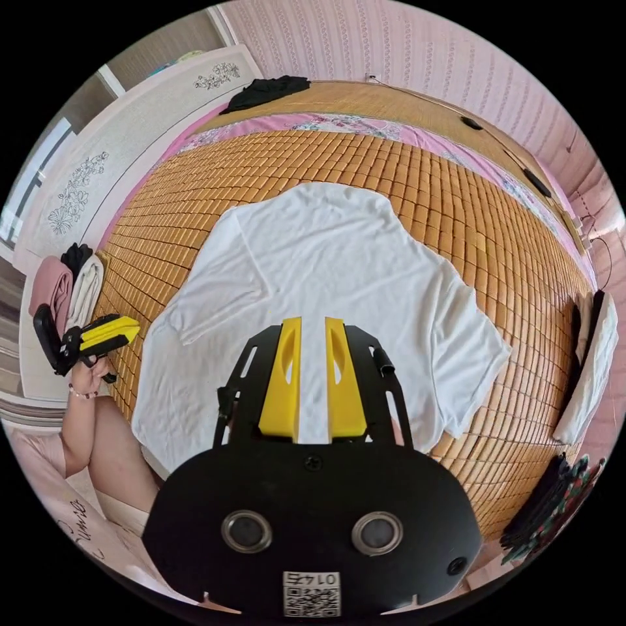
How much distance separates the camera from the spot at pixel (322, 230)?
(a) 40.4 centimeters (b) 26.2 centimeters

b

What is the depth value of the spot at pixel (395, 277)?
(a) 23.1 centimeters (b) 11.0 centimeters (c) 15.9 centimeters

a

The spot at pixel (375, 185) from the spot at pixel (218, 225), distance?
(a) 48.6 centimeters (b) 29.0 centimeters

b

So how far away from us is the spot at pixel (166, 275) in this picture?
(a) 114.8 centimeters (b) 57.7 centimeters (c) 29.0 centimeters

c

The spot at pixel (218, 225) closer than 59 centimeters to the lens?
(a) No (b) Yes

b

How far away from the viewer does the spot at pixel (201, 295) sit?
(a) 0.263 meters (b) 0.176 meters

a

